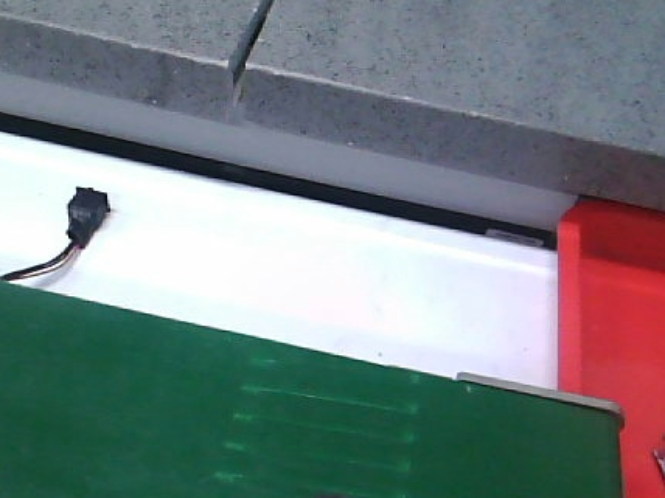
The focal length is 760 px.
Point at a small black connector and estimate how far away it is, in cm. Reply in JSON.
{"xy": [89, 204], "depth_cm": 48.3}
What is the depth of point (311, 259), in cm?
48.6
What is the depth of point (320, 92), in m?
0.446
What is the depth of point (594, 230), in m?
0.486
